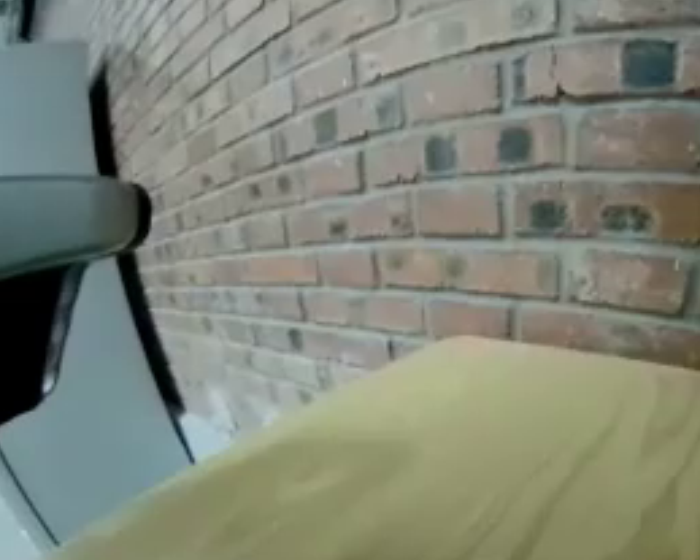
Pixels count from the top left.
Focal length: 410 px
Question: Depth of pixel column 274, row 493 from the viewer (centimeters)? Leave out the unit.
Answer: 21.2

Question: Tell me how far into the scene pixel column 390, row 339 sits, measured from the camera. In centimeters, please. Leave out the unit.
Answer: 54.3

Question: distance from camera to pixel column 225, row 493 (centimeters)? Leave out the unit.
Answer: 22.4

